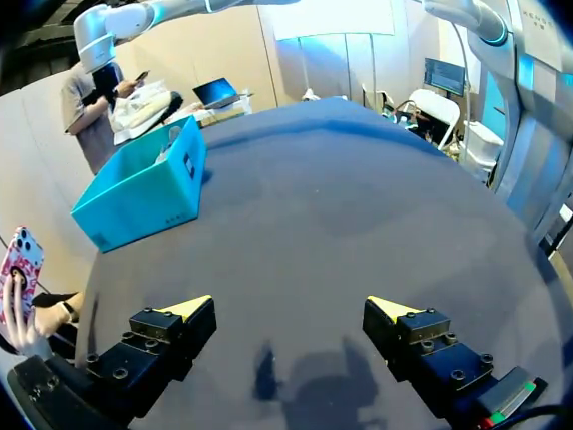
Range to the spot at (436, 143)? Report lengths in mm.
1052mm

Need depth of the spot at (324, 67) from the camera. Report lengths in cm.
176.8cm

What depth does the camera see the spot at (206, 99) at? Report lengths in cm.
155.6cm

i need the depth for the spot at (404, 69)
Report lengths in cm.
173.5cm

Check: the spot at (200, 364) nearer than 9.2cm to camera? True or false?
False

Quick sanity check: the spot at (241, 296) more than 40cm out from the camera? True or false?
False

